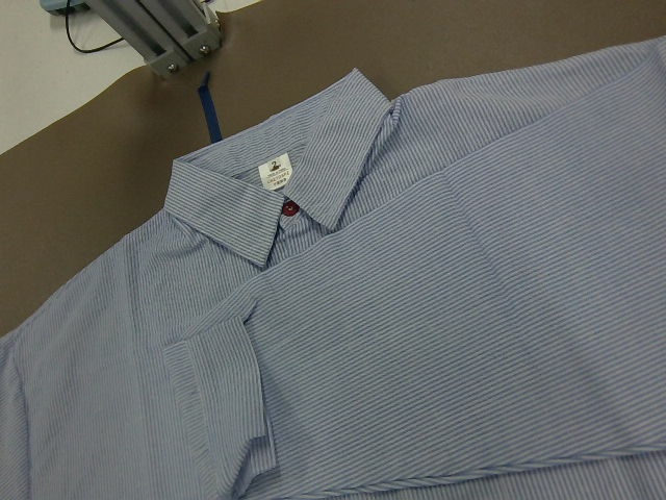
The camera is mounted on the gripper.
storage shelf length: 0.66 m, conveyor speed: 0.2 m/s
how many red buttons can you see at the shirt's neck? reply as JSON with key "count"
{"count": 1}
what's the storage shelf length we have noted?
The storage shelf length is noted as 0.66 m.
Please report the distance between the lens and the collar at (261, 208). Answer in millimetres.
358 millimeters
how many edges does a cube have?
12 edges
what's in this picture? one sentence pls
A striped button-up shirt lying on a brown surface with a sleeve folded over its front.
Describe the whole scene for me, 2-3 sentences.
A blue and white striped collared shirt is laid out on a brown surface, with one sleeve folded across its front. There is a white label inside the neck and a dark red button below it. At the top left, a grey metal post stands near the edge of the brown surface, with a pale area and a dark cable beyond it.
